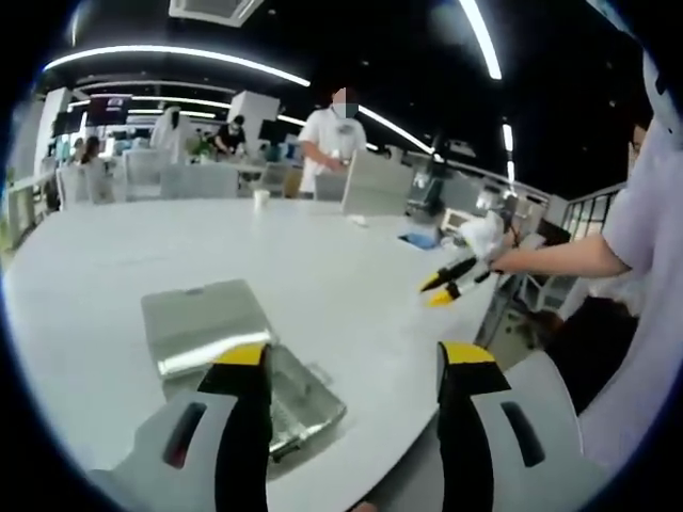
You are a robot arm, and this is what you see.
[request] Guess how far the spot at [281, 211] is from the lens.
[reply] 1013mm
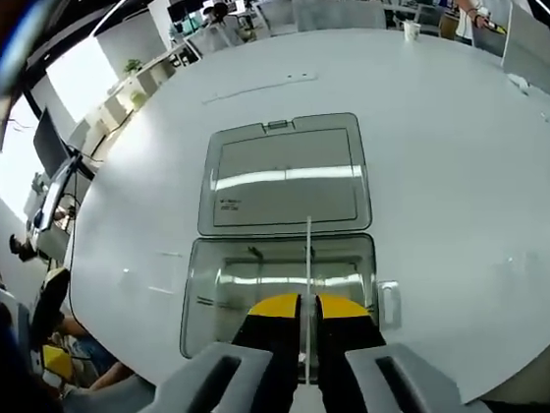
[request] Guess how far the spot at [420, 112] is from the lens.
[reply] 261mm
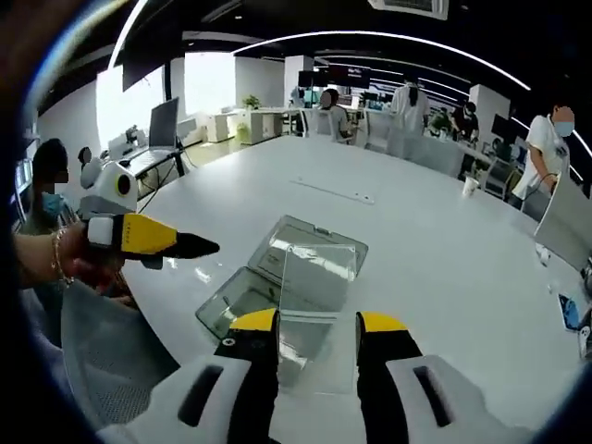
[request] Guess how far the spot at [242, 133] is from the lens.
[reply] 3775mm
